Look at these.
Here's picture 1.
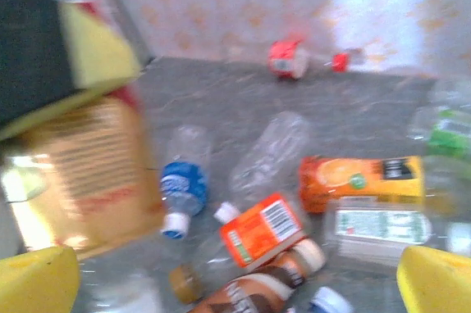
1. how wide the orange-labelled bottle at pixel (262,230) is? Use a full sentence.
The width across the orange-labelled bottle at pixel (262,230) works out to 5.3 cm.
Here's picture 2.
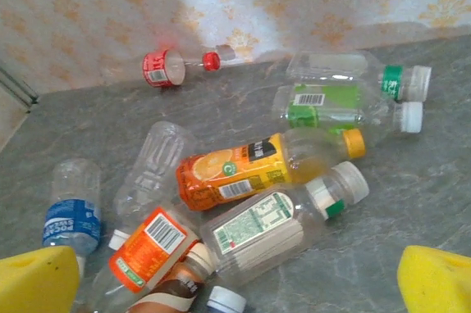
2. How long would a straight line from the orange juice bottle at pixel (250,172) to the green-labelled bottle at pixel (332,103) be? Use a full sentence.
The real-world distance between the orange juice bottle at pixel (250,172) and the green-labelled bottle at pixel (332,103) is approximately 11.7 cm.
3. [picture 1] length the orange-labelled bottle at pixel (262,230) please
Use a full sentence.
Taking its longest dimension, the orange-labelled bottle at pixel (262,230) measures about 15.5 cm.
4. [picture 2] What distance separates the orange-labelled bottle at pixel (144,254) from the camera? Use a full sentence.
The estimated depth of the orange-labelled bottle at pixel (144,254) from the camera is 31.3 cm.
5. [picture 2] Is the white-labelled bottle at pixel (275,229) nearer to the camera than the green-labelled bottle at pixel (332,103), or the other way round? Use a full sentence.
Comparing the green-labelled bottle at pixel (332,103) and the white-labelled bottle at pixel (275,229), the smaller distance from the camera belongs to the white-labelled bottle.
